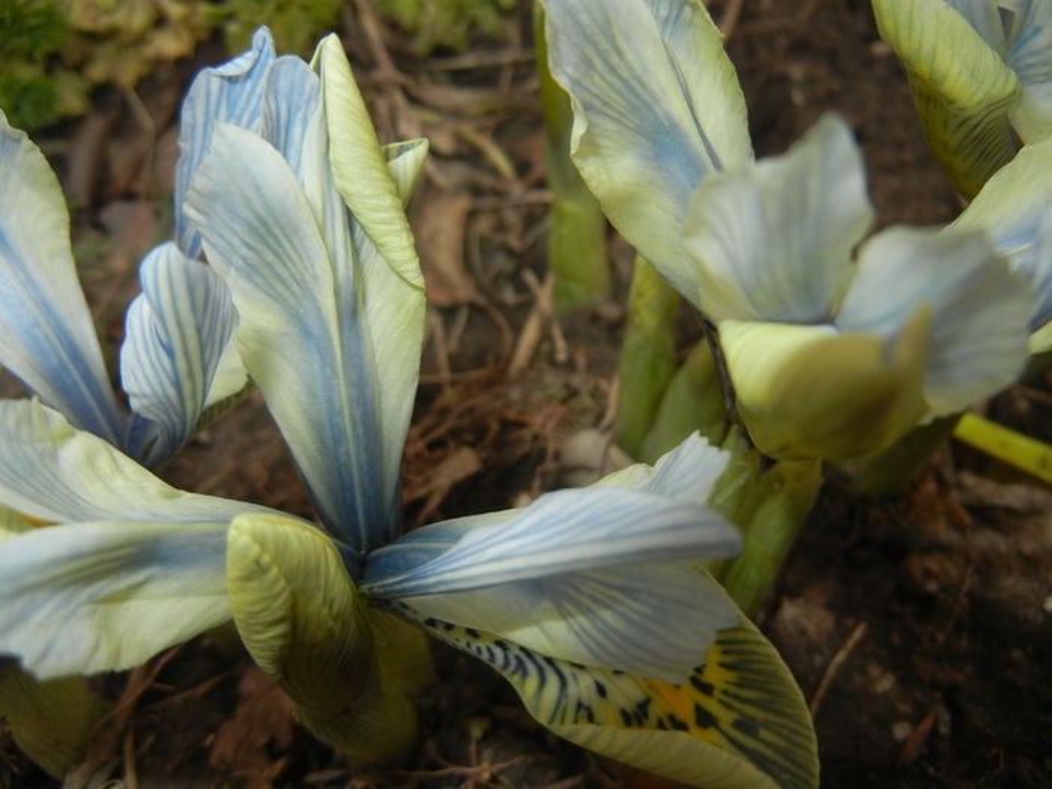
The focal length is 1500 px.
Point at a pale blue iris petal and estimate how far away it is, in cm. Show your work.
Location: (295, 329)
Edges: (223, 128), (373, 546)
Apparent size = sqrt((373 - 223)^2 + (546 - 128)^2) = 444 px
True size ≈ 4.1 cm
Distance from the camera = focal length * true size / apparent size = 1500 * 4.1 / 444 = 13.9 cm
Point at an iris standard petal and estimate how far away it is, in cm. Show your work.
Location: (379, 253)
Edges: (334, 36), (392, 532)
Apparent size = sqrt((392 - 334)^2 + (532 - 36)^2) = 499 px
True size ≈ 4.6 cm
Distance from the camera = focal length * true size / apparent size = 1500 * 4.6 / 499 = 13.8 cm
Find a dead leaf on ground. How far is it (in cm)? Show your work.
Location: (445, 247)
Edges: (439, 190), (450, 305)
Apparent size = sqrt((450 - 439)^2 + (305 - 190)^2) = 116 px
True size ≈ 1.6 cm
Distance from the camera = focal length * true size / apparent size = 1500 * 1.6 / 116 = 20.7 cm
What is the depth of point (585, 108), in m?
0.133
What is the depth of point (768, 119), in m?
0.223
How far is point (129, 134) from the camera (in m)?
0.214
